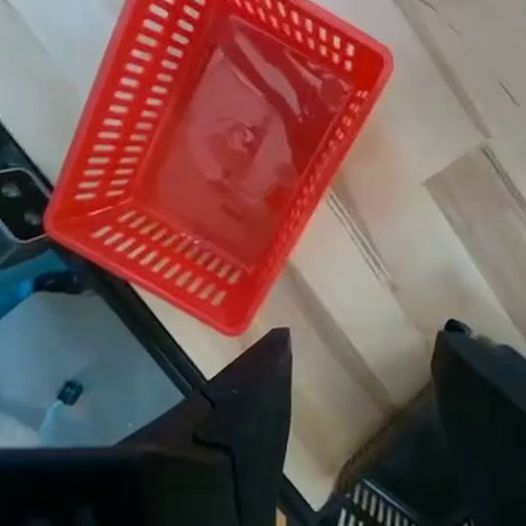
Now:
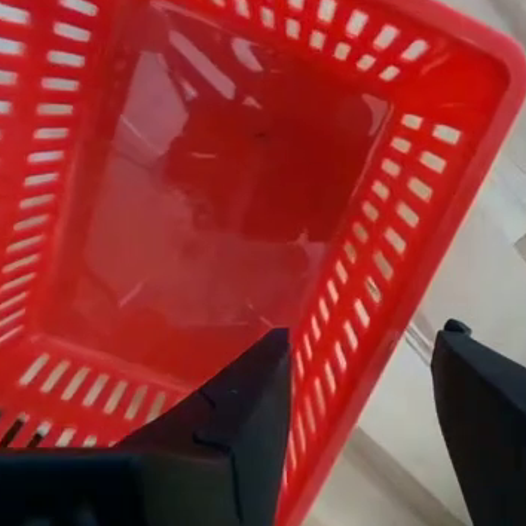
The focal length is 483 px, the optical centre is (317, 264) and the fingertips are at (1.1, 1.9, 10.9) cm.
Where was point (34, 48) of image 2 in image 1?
[167, 29]
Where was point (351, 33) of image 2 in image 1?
[322, 39]
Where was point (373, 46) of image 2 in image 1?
[334, 47]
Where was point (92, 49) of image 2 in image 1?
[192, 39]
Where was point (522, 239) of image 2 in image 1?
[429, 181]
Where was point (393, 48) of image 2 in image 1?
[342, 49]
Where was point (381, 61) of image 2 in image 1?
[340, 57]
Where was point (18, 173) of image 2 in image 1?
[140, 106]
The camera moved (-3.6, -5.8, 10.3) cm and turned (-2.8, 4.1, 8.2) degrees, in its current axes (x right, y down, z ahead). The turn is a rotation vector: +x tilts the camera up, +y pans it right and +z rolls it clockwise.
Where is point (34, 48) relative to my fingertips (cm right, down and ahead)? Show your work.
Match in image 1: (167, 29)
Lens distortion: small
With the camera's turn undone = (167, 29) rotated by (2.8, -4.1, -8.2) degrees = (88, 20)
Shift in x = 88 − 34 = 54 px
Pixels from centre = 88 − 317 = -229 px
Depth = (focal length × move right − pixels from centre × move ahead) ÷ shift = (483 × (-3.6) − (-229) × 10.3) ÷ 54 = (-1738.8 − (-2358.7)) ÷ 54 = 619.9 ÷ 54 = 11.5 cm
Right of the camera = (x − centre x) × depth ÷ focal length = (34 − 317) × 11.5 ÷ 483 = -6.7 cm
Down from the camera = (y − centre y) × depth ÷ focal length = (48 − 264) × 11.5 ÷ 483 = -5.1 cm
From the fingertips = (right, down, depth) − fingertips = (-6.7, -5.1, 11.5) − (1.1, 1.9, 10.9) = (-7.8, -7.0, 0.6) cm
Between the fingers? no
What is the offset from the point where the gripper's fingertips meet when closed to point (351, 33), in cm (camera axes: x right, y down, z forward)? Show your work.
Match in image 1: (322, 39)
Lens distortion: small
With the camera's turn undone = (322, 39) rotated by (2.8, -4.1, -8.2) degrees = (252, 13)
Shift in x = 252 − 351 = -99 px
Pixels from centre = 252 − 317 = -65 px
Depth = (focal length × move right − pixels from centre × move ahead) ÷ shift = (483 × (-3.6) − (-65) × 10.3) ÷ (-99) = (-1738.8 − (-669.5)) ÷ (-99) = -1069.3 ÷ (-99) = 10.8 cm
Right of the camera = (x − centre x) × depth ÷ focal length = (351 − 317) × 10.8 ÷ 483 = 0.8 cm
Down from the camera = (y − centre y) × depth ÷ focal length = (33 − 264) × 10.8 ÷ 483 = -5.2 cm
From the fingertips = (right, down, depth) − fingertips = (0.8, -5.2, 10.8) − (1.1, 1.9, 10.9) = (-0.3, -7.1, -0.1) cm
Between the fingers? no
